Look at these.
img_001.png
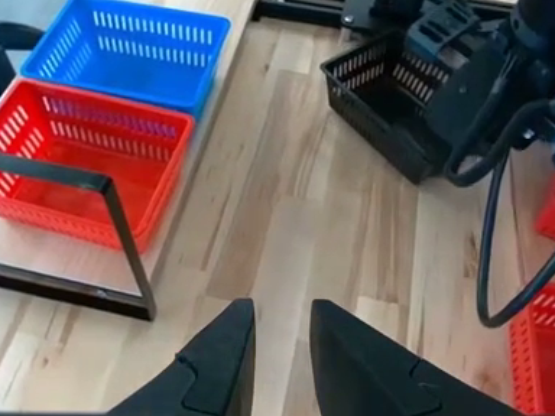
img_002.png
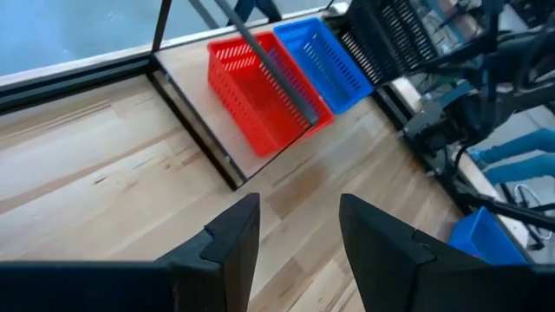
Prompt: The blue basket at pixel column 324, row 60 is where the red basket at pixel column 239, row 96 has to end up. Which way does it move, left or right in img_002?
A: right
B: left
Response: A

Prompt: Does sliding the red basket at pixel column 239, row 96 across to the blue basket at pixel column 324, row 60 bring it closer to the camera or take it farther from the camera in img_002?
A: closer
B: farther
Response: B

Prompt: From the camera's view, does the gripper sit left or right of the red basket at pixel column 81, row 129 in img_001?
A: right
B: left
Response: A

